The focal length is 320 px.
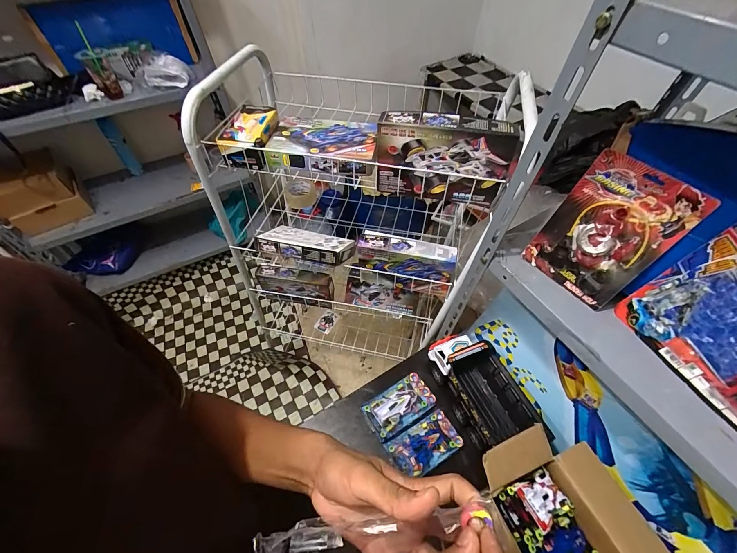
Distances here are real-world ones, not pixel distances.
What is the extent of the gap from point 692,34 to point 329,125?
60.1 centimetres

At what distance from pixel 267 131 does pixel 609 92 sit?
1249mm

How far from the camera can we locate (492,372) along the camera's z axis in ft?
2.589

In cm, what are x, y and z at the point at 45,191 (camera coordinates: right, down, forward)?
(-138.8, -36.6, 136.6)

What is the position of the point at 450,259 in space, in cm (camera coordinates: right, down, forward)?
(18.6, -3.9, 72.2)

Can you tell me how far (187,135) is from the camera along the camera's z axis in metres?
0.626

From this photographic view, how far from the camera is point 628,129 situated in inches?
17.18

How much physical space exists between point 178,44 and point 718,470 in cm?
194.3

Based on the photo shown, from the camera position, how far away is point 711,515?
60.7cm

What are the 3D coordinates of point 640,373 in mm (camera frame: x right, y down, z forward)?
(423, 150, 495)

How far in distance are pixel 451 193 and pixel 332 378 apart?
127.9 cm

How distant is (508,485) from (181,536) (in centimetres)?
59.0

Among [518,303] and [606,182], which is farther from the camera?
[518,303]

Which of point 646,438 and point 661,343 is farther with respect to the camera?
point 646,438

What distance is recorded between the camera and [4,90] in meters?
1.057

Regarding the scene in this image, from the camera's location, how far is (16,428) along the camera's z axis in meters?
0.170

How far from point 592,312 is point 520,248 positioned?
160 mm

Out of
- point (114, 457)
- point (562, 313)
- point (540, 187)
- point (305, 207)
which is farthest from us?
point (540, 187)

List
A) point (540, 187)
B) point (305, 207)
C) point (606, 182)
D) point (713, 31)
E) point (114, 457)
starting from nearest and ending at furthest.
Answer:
point (114, 457)
point (713, 31)
point (606, 182)
point (305, 207)
point (540, 187)

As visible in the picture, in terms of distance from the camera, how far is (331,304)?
3.394 ft

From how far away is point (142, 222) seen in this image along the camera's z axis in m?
2.041

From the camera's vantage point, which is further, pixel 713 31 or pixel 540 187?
pixel 540 187

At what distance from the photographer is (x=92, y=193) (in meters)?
1.679
